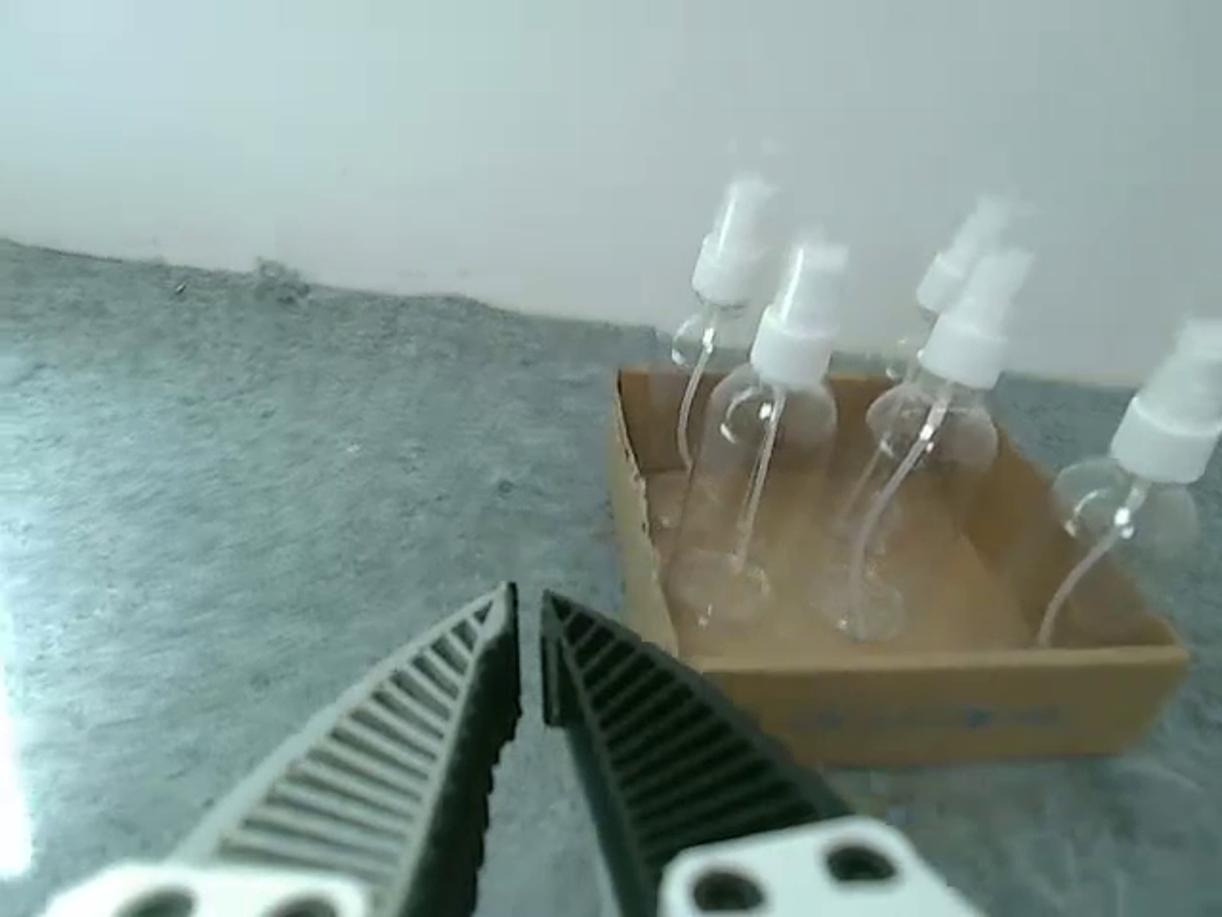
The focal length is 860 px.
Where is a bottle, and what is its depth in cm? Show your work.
Position in the image: (902, 488)
Edges: (868, 423), (992, 461)
Apparent span = sqrt((992 - 868)^2 + (461 - 423)^2) = 130 px
Real span ≈ 4.3 cm
Distance from the camera = focal length * real span / apparent span = 860 * 4.3 / 130 = 28.4 cm
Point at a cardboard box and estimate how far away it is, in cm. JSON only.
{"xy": [961, 688], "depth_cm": 24.7}
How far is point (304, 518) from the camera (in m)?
0.339
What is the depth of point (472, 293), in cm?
49.6
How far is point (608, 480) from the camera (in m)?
0.371
